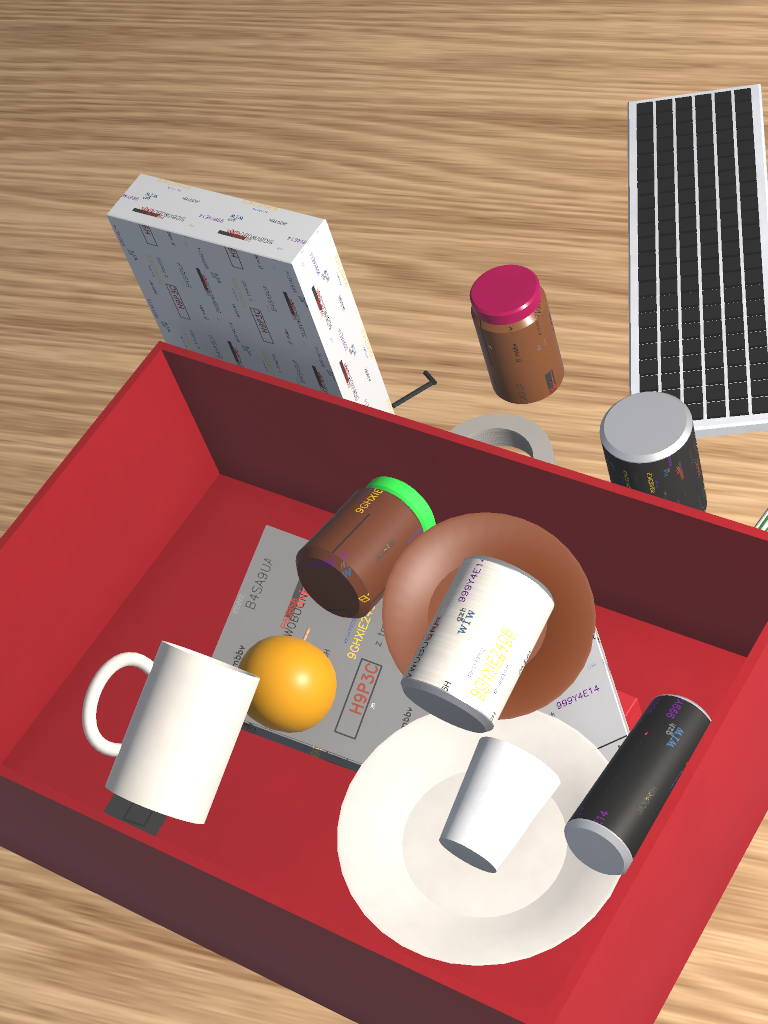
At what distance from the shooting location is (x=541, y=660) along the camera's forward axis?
1506 millimetres

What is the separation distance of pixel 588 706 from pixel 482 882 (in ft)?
0.504

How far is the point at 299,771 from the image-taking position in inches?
63.16

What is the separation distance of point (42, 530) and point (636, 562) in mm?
479

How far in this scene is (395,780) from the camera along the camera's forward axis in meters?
1.483

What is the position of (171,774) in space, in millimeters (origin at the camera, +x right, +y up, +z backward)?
(-148, -183, -1411)

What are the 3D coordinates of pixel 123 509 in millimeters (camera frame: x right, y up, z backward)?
(-222, 2, -1720)

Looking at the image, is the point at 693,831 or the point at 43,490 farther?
the point at 43,490

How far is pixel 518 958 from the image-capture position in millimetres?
1376

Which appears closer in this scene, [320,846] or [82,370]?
[320,846]

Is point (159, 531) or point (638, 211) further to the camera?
point (638, 211)

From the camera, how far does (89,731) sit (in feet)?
4.718

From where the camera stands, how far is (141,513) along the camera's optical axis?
68.63 inches

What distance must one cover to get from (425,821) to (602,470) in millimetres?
398

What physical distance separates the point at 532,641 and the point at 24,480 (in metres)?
0.632

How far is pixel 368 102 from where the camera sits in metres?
2.109

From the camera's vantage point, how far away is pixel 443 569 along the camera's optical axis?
1524 mm
